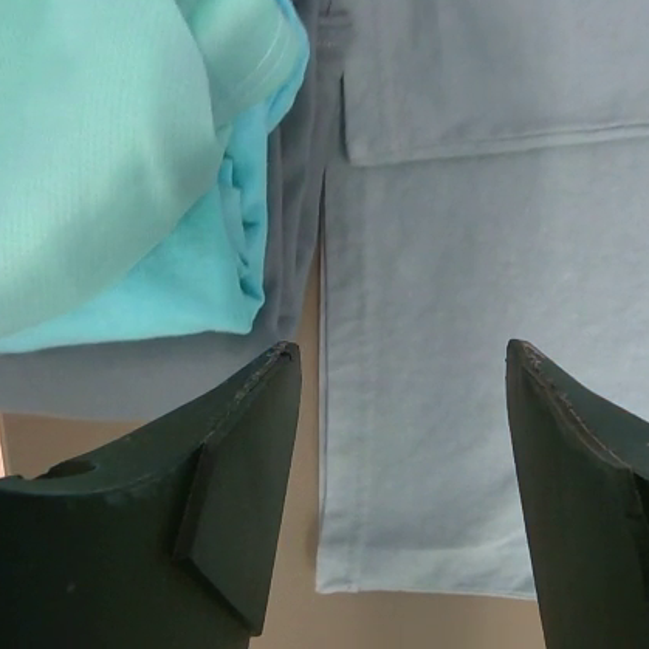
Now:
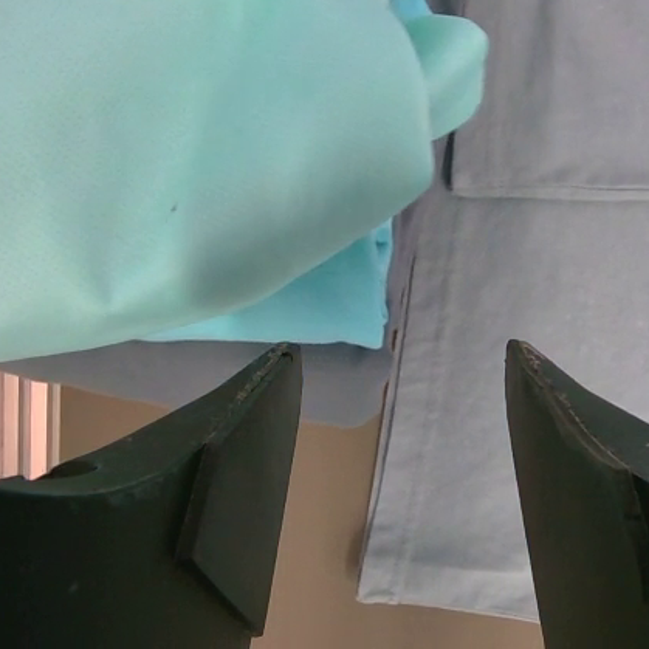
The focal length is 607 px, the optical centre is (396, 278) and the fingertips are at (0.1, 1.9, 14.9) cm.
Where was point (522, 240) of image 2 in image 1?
[432, 204]
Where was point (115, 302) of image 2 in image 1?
out of view
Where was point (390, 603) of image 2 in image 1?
[350, 591]
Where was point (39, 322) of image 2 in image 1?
out of view
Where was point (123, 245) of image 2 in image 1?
out of view
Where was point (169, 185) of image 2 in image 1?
out of view
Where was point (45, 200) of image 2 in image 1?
out of view
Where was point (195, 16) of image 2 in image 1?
out of view
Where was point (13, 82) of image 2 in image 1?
out of view
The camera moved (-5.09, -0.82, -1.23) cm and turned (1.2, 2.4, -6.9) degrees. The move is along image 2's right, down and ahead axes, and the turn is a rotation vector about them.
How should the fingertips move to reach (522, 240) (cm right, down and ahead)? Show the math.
Same point in image 1: (432, 204)
Lens distortion: small
With the camera's turn undone = (432, 204) rotated by (-1.2, -2.4, 6.9) degrees = (414, 220)
Parallax in x = 414 − 522 = -108 px
Pixels from centre = 414 − 396 = 18 px
Depth = (focal length × move right − pixels from centre × move ahead) / parallax = (607 × (-5.09) − 18 × (-1.23)) / (-108) = (-3089.63 − (-22.14)) / (-108) = -3067.49 / (-108) = 28.4 cm
Right of the camera = (x − centre x) × depth / focal length = (522 − 396) × 28.4 / 607 = 5.9 cm
Down from the camera = (y − centre y) × depth / focal length = (240 − 278) × 28.4 / 607 = -1.8 cm
Offset = (right, down, depth) − fingertips = (5.9, -1.8, 28.4) − (0.1, 1.9, 14.9) = (5.8, -3.7, 13.5) cm
Between the fingers? no
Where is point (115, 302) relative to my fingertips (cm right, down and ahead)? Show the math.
Same point in image 1: out of view, so can't triangulate
Depth ≈ 14.6 cm
Right of the camera = (x − centre x) × depth / focal length = (115 − 396) × 14.6 / 607 = -6.8 cm
Down from the camera = (y − centre y) × depth / focal length = (302 − 278) × 14.6 / 607 = 0.6 cm
Offset = (right, down, depth) − fingertips = (-6.8, 0.6, 14.6) − (0.1, 1.9, 14.9) = (-6.9, -1.3, -0.3) cm
Between the fingers? no
